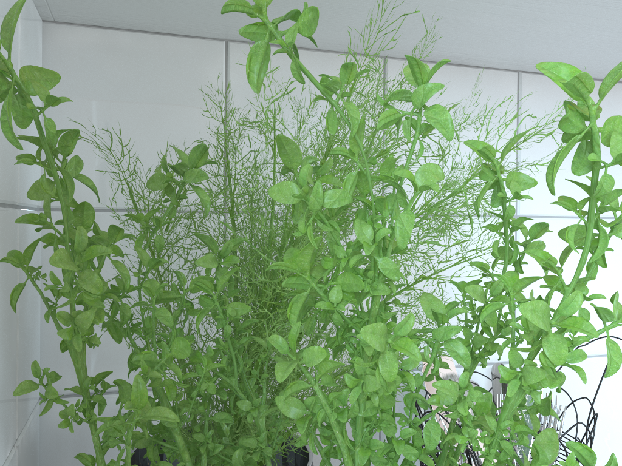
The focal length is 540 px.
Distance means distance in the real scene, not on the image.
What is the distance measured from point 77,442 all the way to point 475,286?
0.49 metres

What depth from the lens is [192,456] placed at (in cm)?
21

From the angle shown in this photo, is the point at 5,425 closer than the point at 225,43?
Yes

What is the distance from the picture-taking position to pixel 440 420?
0.59 metres

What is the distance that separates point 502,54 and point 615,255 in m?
0.33

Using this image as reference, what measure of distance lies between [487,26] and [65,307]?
19.8 inches

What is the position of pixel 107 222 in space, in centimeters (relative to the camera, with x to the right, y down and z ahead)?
(-19, 0, 55)

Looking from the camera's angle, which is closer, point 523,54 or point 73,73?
point 73,73

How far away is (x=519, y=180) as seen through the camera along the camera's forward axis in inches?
7.7

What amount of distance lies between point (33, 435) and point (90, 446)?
0.22 ft

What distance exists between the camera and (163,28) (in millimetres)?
549

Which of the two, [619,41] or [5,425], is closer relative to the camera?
[5,425]

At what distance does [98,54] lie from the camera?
54 centimetres

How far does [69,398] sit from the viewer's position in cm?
54

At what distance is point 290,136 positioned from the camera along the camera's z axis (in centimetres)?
60

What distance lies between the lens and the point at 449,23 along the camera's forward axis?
53 centimetres

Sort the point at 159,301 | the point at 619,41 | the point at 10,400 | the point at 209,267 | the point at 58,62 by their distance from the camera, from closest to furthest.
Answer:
the point at 159,301, the point at 209,267, the point at 10,400, the point at 58,62, the point at 619,41

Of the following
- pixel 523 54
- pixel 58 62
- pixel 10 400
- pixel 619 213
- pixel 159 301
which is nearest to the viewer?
pixel 159 301

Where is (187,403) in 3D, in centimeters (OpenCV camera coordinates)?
(-4, 6, 19)

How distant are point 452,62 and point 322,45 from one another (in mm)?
169

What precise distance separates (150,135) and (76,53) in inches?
4.2

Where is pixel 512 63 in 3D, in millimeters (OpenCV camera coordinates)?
(264, -199, 654)

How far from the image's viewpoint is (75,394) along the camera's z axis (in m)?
0.54
